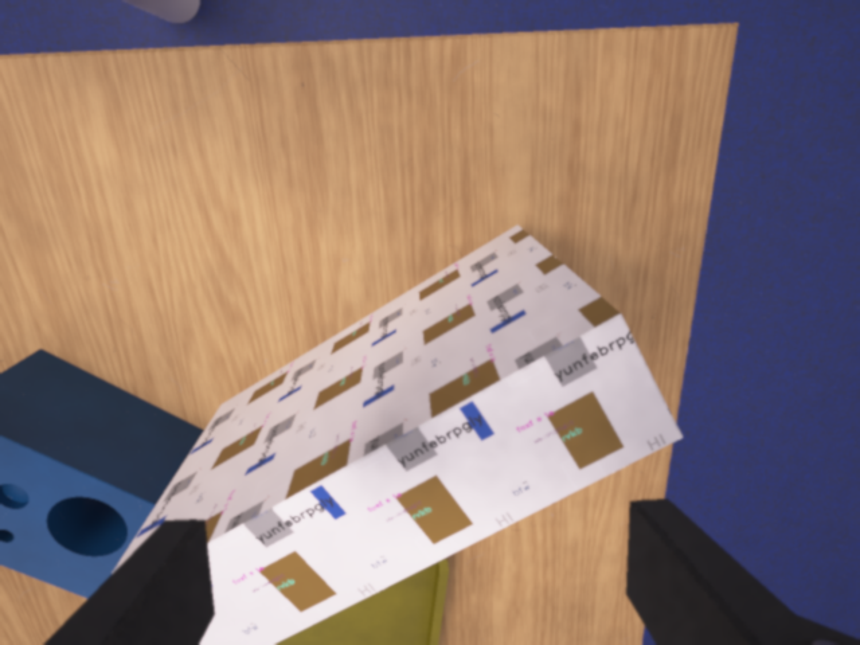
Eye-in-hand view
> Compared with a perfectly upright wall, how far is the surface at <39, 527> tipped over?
89 deg.
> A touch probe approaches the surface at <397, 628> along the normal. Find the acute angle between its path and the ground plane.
90 deg.
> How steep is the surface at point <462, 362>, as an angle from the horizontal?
90 deg.
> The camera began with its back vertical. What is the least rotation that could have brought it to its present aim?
68 deg.
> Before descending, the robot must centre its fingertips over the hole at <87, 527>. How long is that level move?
0.22m.
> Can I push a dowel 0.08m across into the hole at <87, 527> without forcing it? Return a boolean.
False
